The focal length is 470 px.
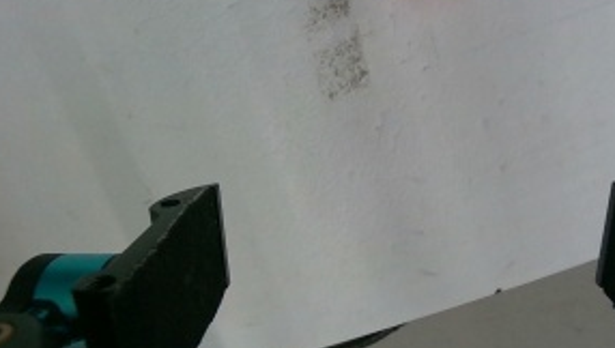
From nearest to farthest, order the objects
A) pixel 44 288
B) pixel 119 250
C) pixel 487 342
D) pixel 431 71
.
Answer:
1. pixel 44 288
2. pixel 431 71
3. pixel 119 250
4. pixel 487 342

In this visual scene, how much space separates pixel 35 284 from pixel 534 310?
91.3 centimetres

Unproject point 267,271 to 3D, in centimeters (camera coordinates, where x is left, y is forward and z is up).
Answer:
(2.0, 24.2, -5.0)

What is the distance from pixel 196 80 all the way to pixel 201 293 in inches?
5.87

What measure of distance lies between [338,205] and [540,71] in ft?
0.385

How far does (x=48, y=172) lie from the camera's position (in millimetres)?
239

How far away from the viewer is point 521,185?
0.226m

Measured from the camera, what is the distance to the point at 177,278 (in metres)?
0.084

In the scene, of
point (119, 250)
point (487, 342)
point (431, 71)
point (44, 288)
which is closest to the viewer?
point (44, 288)

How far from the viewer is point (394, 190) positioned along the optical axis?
23.0 centimetres

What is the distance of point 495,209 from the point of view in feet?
0.752

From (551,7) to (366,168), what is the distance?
115 millimetres

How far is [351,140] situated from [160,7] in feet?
0.342

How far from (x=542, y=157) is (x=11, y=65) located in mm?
254

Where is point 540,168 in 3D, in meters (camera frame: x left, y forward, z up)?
(-0.118, 0.224, 0.003)

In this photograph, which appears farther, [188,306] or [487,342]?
[487,342]

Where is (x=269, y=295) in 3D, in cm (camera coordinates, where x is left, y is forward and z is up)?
(1.9, 24.5, -6.3)

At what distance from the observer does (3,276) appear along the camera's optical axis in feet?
0.825

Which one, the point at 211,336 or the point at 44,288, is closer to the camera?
the point at 44,288

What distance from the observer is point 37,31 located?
0.739 feet

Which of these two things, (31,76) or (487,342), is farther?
(487,342)

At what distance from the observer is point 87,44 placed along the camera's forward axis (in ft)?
0.738

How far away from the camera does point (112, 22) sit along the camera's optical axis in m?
0.222
